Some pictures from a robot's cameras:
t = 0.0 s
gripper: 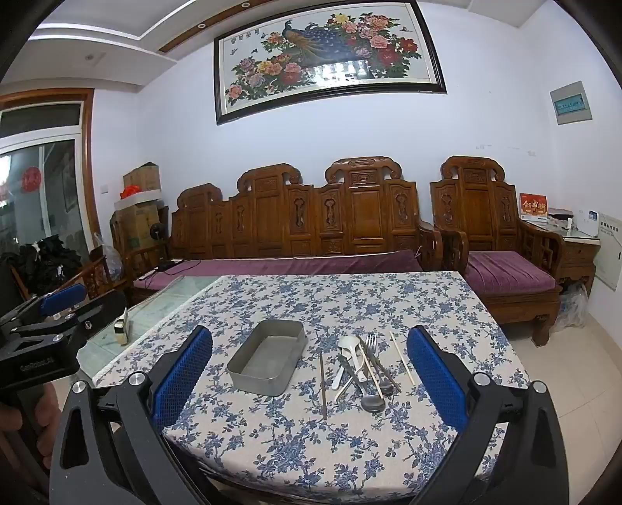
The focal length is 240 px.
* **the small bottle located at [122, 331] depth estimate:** 589mm.
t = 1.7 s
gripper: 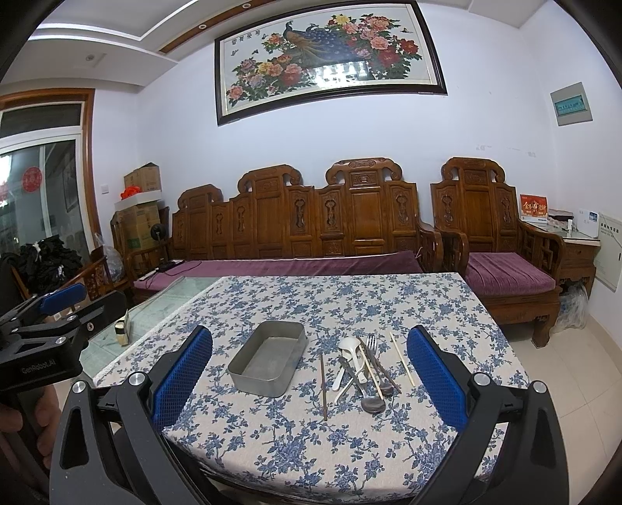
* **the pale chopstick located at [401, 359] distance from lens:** 478mm.
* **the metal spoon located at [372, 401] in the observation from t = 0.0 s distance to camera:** 369mm.
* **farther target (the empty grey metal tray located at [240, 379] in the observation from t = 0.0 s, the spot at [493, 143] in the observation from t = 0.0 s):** The spot at [493, 143] in the observation from t = 0.0 s.
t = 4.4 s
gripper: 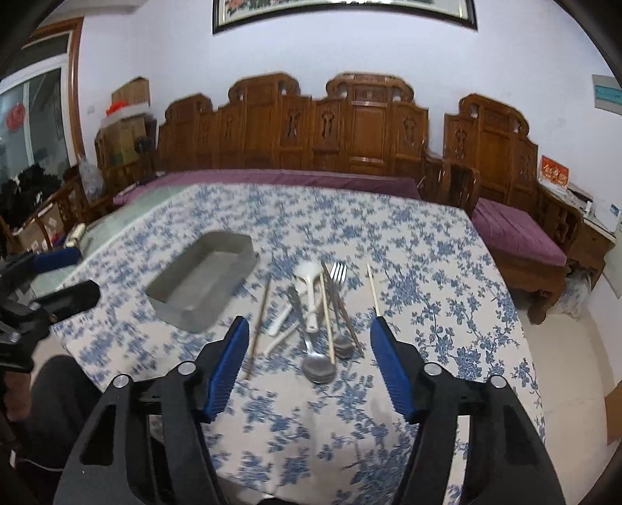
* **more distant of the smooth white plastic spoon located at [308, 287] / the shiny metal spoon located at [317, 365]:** The smooth white plastic spoon.
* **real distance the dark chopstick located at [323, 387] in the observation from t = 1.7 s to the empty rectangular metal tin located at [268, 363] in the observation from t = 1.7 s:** 150mm.
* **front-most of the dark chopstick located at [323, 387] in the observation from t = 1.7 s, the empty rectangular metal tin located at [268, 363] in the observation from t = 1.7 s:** The dark chopstick.
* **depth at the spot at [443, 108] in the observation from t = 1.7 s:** 1230mm.
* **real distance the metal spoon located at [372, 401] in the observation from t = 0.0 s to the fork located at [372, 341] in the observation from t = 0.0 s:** 198mm.
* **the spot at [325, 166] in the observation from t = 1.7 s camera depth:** 1605mm.
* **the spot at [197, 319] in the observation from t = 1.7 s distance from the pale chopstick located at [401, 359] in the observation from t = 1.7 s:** 662mm.
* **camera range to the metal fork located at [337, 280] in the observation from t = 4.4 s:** 423mm.
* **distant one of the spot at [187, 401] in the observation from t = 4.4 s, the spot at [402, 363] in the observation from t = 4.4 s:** The spot at [402, 363] in the observation from t = 4.4 s.
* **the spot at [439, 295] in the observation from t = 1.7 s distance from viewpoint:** 720mm.
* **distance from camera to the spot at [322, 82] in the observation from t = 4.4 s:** 1182mm.
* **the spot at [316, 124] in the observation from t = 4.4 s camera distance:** 1289mm.
